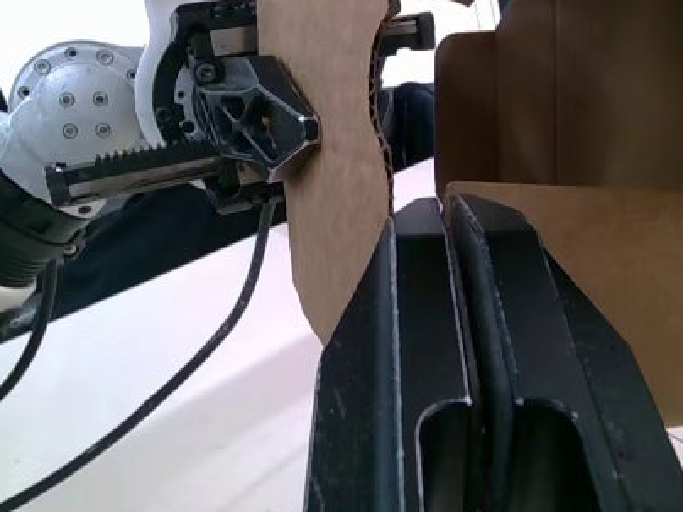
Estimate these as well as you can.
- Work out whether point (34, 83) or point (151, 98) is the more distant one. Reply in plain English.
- Point (34, 83) is the farther one.
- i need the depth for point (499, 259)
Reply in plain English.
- It's about 2.8 in away.
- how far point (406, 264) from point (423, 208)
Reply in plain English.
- My estimate is 0.7 in.
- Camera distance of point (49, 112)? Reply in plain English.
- Around 9.4 in.
